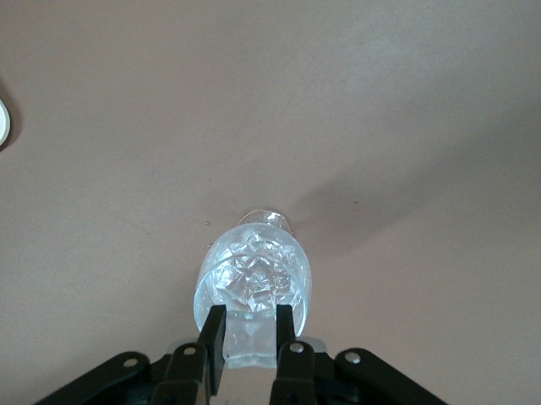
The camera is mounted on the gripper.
Operator: Can you tell how far the ice cube at (251, 340) is from the camera? Tell me briefly.
Robot: About 15.1 cm.
Operator: Work out how far the spot at (63, 75) is from the camera's viewpoint. Tell me briefly.
Robot: 36.2 cm.
Operator: Of the spot at (42, 175) and the spot at (319, 379), which one is farther from the camera? Tell me briefly.
Robot: The spot at (42, 175) is further.
Operator: The spot at (101, 337) — depth? Tell me briefly.
Robot: Roughly 39.4 cm from the viewpoint.
